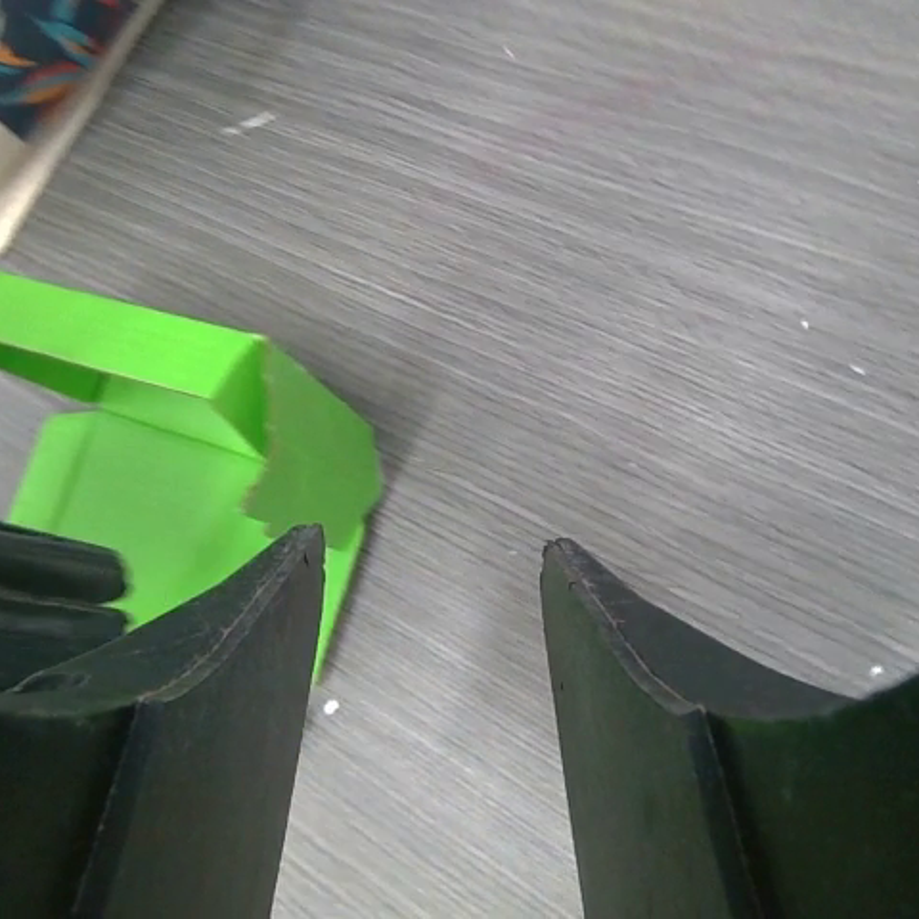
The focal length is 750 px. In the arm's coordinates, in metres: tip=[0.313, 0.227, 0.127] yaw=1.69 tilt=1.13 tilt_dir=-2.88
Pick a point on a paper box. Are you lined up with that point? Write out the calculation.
Paper box: pixel (207, 445)
Where the gripper would land if lowered vertically: (531, 585)
Error right in the picture ≈ -0.126 m
Error up in the picture ≈ 0.055 m
Picture right, in the arm's axes = (cos(yaw), sin(yaw)) = (cos(1.69), sin(1.69)) = (-0.119, 0.993)
Picture up, in the arm's axes = (-sin(yaw), cos(yaw)) = (-0.993, -0.119)
Move = error right × picture right + error up × picture up = -0.126 × (-0.119, 0.993) + 0.055 × (-0.993, -0.119) = (-0.040, -0.132) m
Goal = tip + move = (0.313, 0.227) + (-0.040, -0.132) = (0.273, 0.095) m
Length of the move = √((-0.040)² + (-0.132)²) = 0.138 m
Lined up (within 0.02 m)? 0.138 ≥ 0.02, so no
